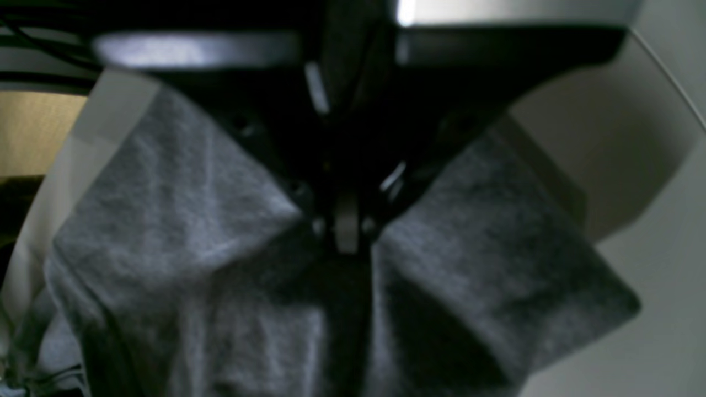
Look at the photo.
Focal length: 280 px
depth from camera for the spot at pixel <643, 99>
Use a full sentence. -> The camera sees the spot at pixel <643, 99> at a depth of 9.2 centimeters.
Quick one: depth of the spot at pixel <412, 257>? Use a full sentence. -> The spot at pixel <412, 257> appears at a camera distance of 11.2 centimeters.
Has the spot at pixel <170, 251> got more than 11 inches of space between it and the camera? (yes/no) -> no
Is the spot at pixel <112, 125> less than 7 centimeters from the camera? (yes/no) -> no
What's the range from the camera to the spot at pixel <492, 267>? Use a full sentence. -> The spot at pixel <492, 267> has a depth from the camera of 10.6 centimeters.
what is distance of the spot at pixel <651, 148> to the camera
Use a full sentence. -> From where the picture was taken, the spot at pixel <651, 148> is about 9.4 centimeters away.
